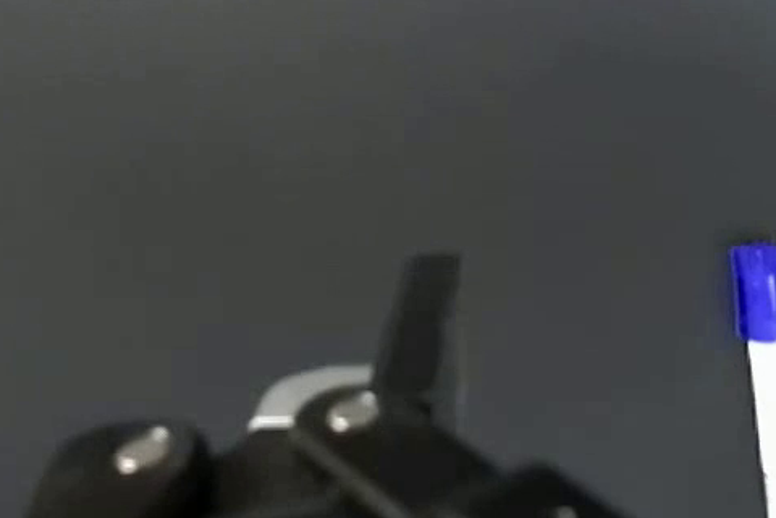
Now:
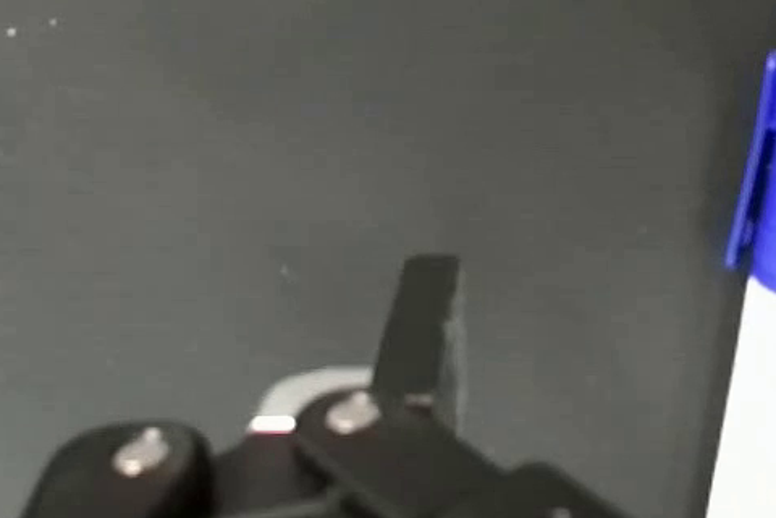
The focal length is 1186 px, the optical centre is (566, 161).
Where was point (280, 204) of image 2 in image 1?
[544, 352]
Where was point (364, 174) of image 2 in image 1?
[577, 331]
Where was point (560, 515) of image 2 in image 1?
on the gripper
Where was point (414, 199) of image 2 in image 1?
[600, 337]
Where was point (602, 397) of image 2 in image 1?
[702, 408]
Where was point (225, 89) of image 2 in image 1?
[512, 308]
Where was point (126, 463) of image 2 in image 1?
on the gripper
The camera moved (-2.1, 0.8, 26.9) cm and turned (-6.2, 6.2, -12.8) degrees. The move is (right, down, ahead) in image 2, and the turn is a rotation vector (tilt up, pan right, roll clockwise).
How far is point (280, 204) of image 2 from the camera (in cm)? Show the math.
In image 1: (544, 352)
Lens distortion: small
Without the rotation = (544, 352) rotated by (6.2, -6.2, 12.8) degrees = (389, 200)
Shift in x = 389 - 280 = 109 px
Pixels from centre = 389 - 566 = -177 px
Depth = (focal length · move right - pixels from centre · move ahead) / shift = (1186 · (-2.1) - (-177) · 26.9) / 109 = (-2490.6 - (-4761.3)) / 109 = 2270.7 / 109 = 20.8 cm
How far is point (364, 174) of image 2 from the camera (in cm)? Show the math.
In image 1: (577, 331)
Lens distortion: small
Without the rotation = (577, 331) rotated by (6.2, -6.2, 12.8) degrees = (426, 187)
Shift in x = 426 - 364 = 62 px
Pixels from centre = 426 - 566 = -140 px
Depth = (focal length · move right - pixels from centre · move ahead) / shift = (1186 · (-2.1) - (-140) · 26.9) / 62 = (-2490.6 - (-3766)) / 62 = 1275.4 / 62 = 20.6 cm
